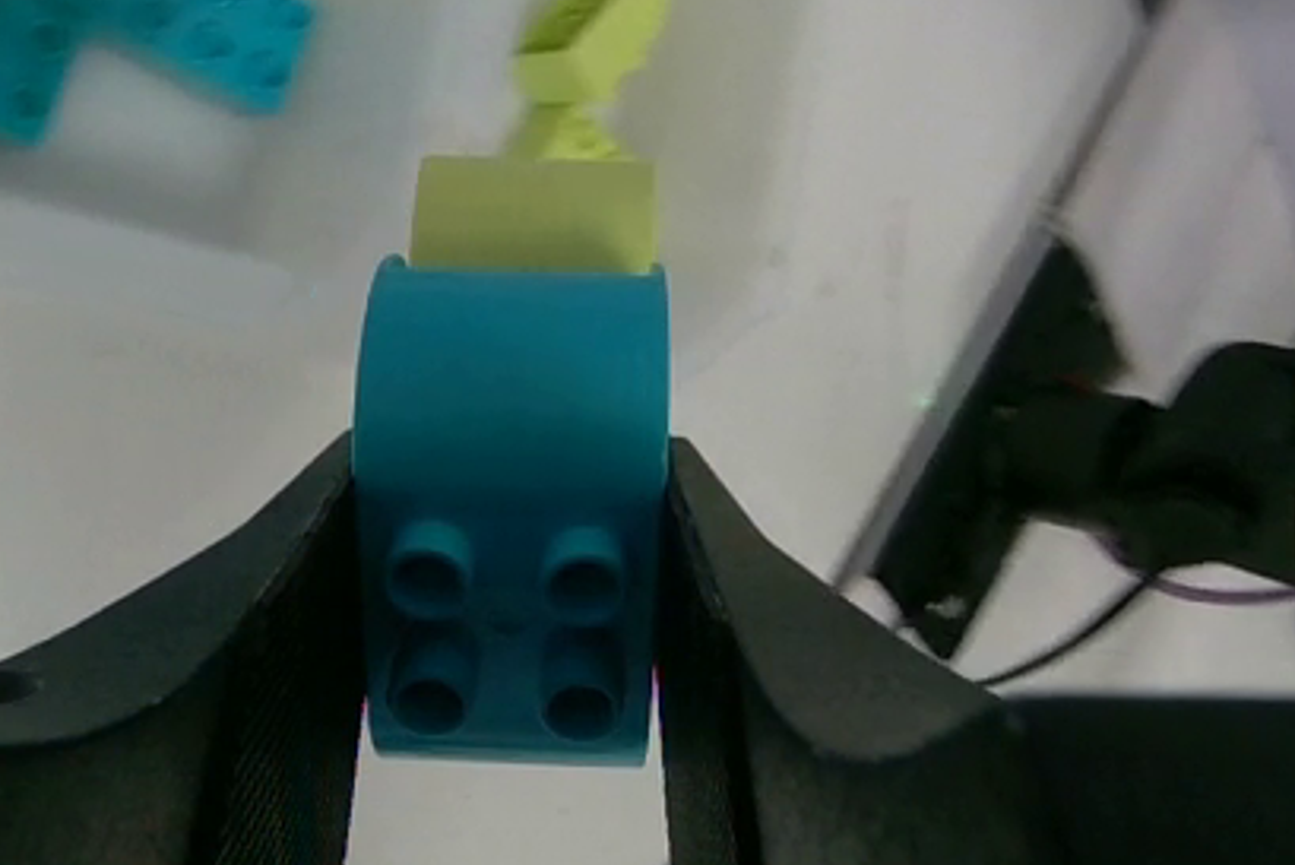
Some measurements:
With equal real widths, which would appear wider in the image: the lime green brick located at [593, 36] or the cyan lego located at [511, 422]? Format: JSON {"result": "the cyan lego"}
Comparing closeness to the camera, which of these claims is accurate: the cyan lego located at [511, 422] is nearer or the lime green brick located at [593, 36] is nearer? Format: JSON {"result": "the cyan lego is nearer"}
